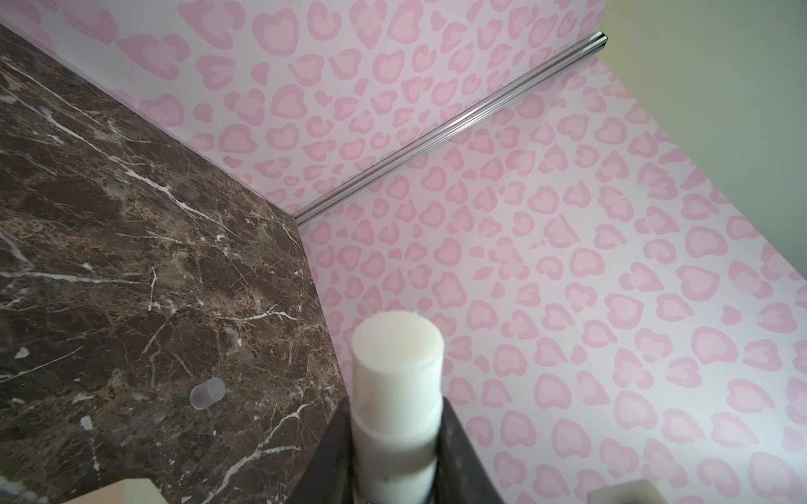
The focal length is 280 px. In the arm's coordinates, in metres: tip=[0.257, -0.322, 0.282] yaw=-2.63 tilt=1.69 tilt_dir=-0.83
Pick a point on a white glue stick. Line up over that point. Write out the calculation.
White glue stick: pixel (399, 347)
Where the gripper would land: below the image
Offset right in the image ≈ -0.029 m
Offset up in the image ≈ -0.019 m (measured parallel to the ground, though from here the point appears above the landing spot)
Image right, in the arm's axes = (cos(yaw), sin(yaw)) = (cos(-2.63), sin(-2.63)) = (-0.872, -0.490)
Image up, in the arm's axes = (-sin(yaw), cos(yaw)) = (0.490, -0.872)
Move = offset right × image right + offset up × image up = -0.029 × (-0.872, -0.490) + (-0.019) × (0.490, -0.872) = (0.016, 0.031) m
Goal = tip + move = (0.257, -0.322) + (0.016, 0.031) = (0.273, -0.291) m
Distance to move = √(0.016² + 0.031²) = 0.035 m
Lined up to begin with (within 0.02 m)? 0.035 ≥ 0.02, so no
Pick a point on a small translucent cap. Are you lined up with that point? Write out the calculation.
Small translucent cap: pixel (208, 392)
Where the gripper would land: below the image
Offset right in the image ≈ 0.029 m
Offset up in the image ≈ 0.196 m
Image right, in the arm's axes = (cos(yaw), sin(yaw)) = (cos(-2.63), sin(-2.63)) = (-0.872, -0.490)
Image up, in the arm's axes = (-sin(yaw), cos(yaw)) = (0.490, -0.872)
Move = offset right × image right + offset up × image up = 0.029 × (-0.872, -0.490) + 0.196 × (0.490, -0.872) = (0.071, -0.185) m
Goal = tip + move = (0.257, -0.322) + (0.071, -0.185) = (0.328, -0.507) m
Distance to move = √(0.071² + (-0.185)²) = 0.198 m
Lined up (within 0.02 m)? 0.198 ≥ 0.02, so no
